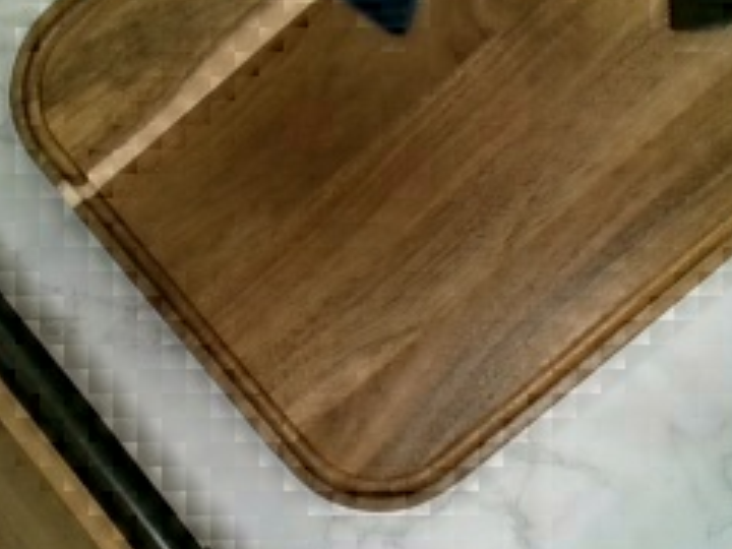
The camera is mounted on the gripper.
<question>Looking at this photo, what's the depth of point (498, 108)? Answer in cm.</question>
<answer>Approx. 44.9 centimetres</answer>
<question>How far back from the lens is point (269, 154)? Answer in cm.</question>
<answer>Approx. 46.0 centimetres</answer>
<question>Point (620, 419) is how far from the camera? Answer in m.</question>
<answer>Approx. 0.452 metres</answer>
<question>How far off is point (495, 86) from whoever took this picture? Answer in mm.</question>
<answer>Approx. 450 millimetres</answer>
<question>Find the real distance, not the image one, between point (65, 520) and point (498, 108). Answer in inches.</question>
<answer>Approx. 10.9 inches</answer>
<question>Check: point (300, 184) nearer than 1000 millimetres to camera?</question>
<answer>Yep</answer>
